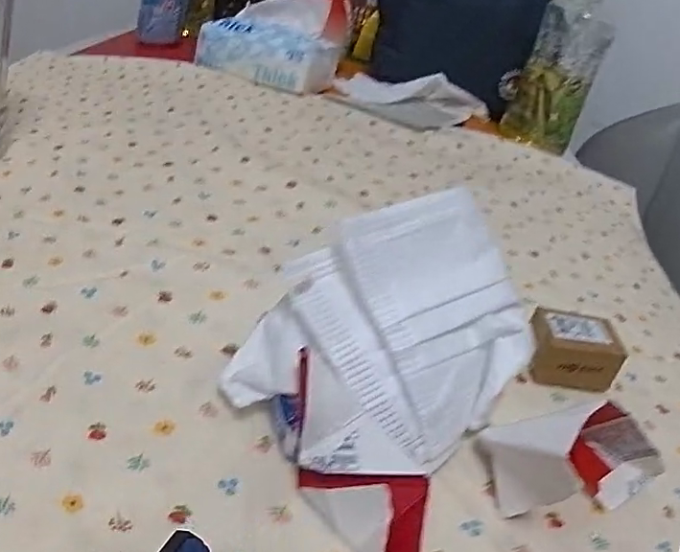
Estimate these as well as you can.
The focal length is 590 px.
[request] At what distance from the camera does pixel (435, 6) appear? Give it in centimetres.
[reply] 68.4 centimeters
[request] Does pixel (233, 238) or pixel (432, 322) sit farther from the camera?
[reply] pixel (233, 238)
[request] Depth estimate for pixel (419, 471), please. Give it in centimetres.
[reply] 19.1 centimeters
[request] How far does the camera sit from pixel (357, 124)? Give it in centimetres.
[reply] 56.9 centimeters
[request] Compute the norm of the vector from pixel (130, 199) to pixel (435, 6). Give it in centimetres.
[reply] 50.3 centimeters
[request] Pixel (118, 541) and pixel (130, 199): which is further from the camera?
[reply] pixel (130, 199)
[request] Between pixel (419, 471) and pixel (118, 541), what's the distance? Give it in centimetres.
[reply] 10.4 centimeters
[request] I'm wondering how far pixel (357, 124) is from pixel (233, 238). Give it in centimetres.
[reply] 27.7 centimeters
